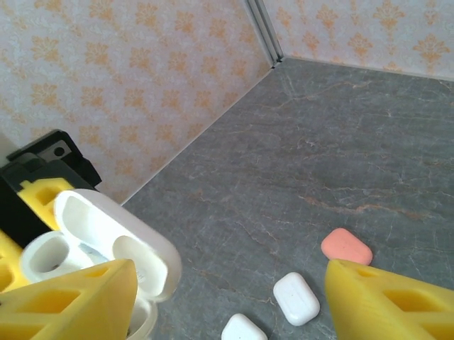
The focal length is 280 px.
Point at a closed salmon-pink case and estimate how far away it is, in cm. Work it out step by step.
Pixel: (346, 246)
Opposite edges: (322, 241), (369, 249)
Size in pixels = √((369 - 322)² + (249 - 241)²) = 48 px
Actual size ≈ 5.7 cm
Depth = focal length · actual size / size in pixels = 280 · 5.7 / 48 = 33.2 cm
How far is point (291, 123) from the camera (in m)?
0.584
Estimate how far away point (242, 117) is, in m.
0.686
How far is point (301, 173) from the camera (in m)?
0.486
